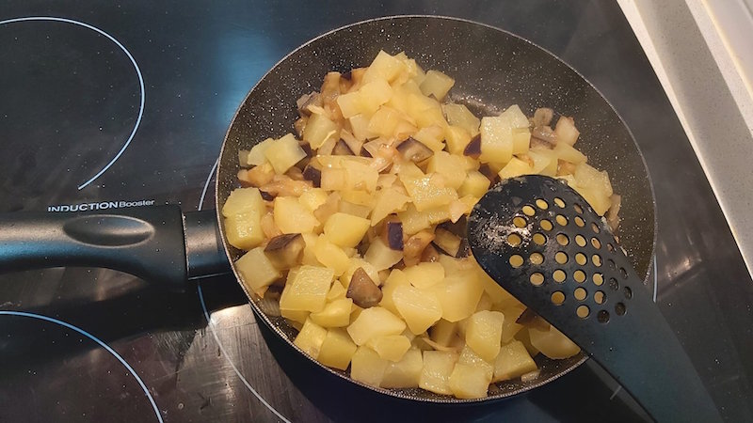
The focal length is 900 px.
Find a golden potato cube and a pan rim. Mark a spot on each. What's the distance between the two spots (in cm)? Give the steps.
Golden potato cube: at (375, 324), depth: about 50.9 cm
Pan rim: at (343, 375), depth: about 49.9 cm
Offset across the image: about 3.2 cm
Depth offset = 50.9 - 49.9 = 1.0 cm
Distance = sqrt(offset across the image^2 + depth offset^2) = sqrt(3.2^2 + 1.0^2) = 3.4 cm
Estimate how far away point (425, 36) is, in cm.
64.1
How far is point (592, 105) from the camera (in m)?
0.63
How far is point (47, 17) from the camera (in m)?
0.65
